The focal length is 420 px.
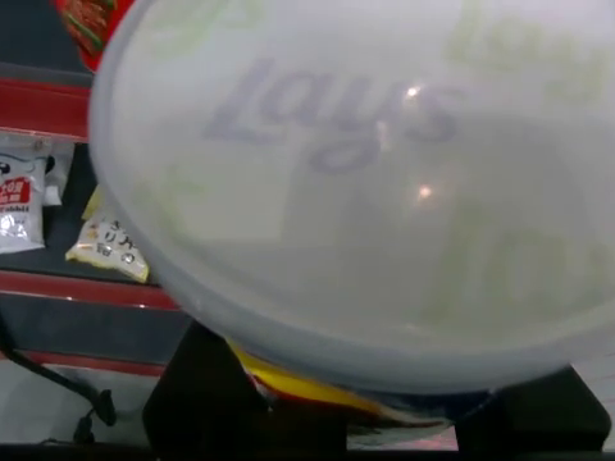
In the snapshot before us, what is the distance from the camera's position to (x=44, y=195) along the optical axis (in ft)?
2.239

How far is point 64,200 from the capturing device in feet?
2.337

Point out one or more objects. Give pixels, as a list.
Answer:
- clear-lidded chip can (408,179)

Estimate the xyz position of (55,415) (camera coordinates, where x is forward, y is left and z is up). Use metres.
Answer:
(1.011, 0.598, -0.442)

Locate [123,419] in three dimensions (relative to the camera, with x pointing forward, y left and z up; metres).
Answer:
(1.010, 0.438, -0.452)

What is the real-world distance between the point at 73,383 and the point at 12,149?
2.002 ft

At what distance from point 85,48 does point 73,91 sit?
48mm

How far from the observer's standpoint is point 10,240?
662 mm

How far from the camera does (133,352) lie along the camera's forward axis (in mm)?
988

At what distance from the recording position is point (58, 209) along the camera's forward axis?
706mm

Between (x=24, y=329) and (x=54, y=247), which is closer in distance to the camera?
(x=54, y=247)

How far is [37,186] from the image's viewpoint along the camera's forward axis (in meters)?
0.679

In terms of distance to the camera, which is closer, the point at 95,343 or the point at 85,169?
the point at 85,169

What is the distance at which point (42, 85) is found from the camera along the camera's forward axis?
0.295 m

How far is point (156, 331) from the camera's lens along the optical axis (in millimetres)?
1010

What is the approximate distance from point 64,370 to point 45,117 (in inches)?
36.98

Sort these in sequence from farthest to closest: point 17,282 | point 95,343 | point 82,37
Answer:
point 95,343 > point 17,282 > point 82,37
